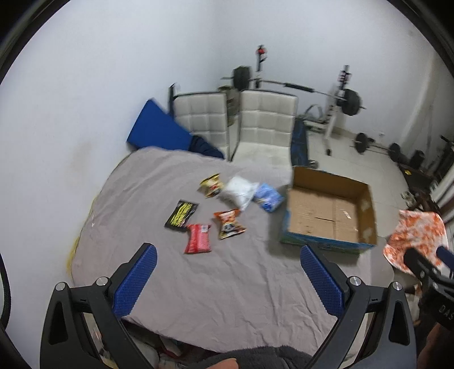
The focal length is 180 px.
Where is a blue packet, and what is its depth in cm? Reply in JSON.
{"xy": [268, 197], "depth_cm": 57.7}
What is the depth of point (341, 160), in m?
1.693
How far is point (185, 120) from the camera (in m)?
1.098
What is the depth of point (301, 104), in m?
1.833
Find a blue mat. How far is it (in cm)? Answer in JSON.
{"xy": [156, 129], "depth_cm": 85.8}
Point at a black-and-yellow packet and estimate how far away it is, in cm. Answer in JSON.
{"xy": [181, 216], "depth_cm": 55.9}
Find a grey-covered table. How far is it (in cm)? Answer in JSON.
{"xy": [215, 283], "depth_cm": 43.5}
